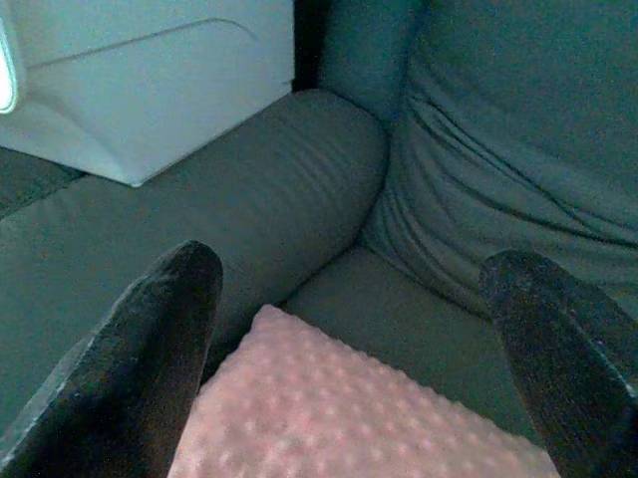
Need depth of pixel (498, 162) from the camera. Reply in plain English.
From where the picture was taken, pixel (498, 162) is about 42.4 centimeters away.
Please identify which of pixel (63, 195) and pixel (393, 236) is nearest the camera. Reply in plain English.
When pixel (63, 195) and pixel (393, 236) are compared by distance to the camera, the closer is pixel (63, 195).
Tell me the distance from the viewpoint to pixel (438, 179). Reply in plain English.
From the lens, pixel (438, 179) is about 46.4 centimeters away.
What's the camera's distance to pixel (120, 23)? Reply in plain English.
The distance between the lens and pixel (120, 23) is 32.2 centimeters.
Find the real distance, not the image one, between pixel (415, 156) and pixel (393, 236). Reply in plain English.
The 3D distance between pixel (415, 156) and pixel (393, 236) comes to 10.3 centimeters.
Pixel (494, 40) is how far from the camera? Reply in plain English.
Pixel (494, 40) has a depth from the camera of 39.8 centimeters.
